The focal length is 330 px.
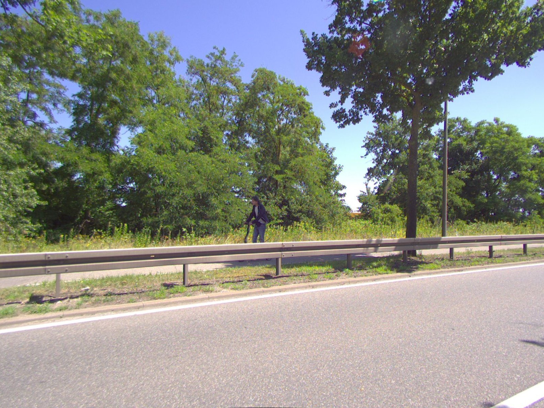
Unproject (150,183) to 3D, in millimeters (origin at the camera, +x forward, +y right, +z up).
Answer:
(15652, -5739, 922)

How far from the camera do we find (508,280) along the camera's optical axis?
7253mm

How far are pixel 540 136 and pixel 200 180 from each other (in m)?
34.3

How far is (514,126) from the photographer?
110 feet

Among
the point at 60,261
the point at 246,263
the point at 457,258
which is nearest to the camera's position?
the point at 60,261

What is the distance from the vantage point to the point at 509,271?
27.0ft

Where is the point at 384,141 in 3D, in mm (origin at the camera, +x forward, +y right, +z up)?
(30000, 10004, 5314)

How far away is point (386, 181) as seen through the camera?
27143mm

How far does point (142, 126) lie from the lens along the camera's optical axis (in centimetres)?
1618

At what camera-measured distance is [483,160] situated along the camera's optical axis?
3295 cm

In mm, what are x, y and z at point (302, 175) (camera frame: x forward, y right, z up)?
(23562, 2114, 1925)

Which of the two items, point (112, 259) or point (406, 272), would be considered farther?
point (406, 272)

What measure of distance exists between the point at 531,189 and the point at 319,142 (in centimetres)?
1936

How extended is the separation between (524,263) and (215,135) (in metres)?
15.3

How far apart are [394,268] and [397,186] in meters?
20.8

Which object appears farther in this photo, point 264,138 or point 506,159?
point 506,159

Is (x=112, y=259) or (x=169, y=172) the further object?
(x=169, y=172)

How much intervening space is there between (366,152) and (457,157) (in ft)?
33.4

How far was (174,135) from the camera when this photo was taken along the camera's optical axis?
16.9 m

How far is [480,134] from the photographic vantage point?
36.0 m

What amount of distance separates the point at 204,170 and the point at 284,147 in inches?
474

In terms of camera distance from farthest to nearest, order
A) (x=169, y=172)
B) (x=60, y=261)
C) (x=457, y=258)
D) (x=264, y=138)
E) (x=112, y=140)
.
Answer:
(x=264, y=138) > (x=112, y=140) > (x=169, y=172) > (x=457, y=258) > (x=60, y=261)

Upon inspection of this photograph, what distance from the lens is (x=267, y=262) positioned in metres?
8.61
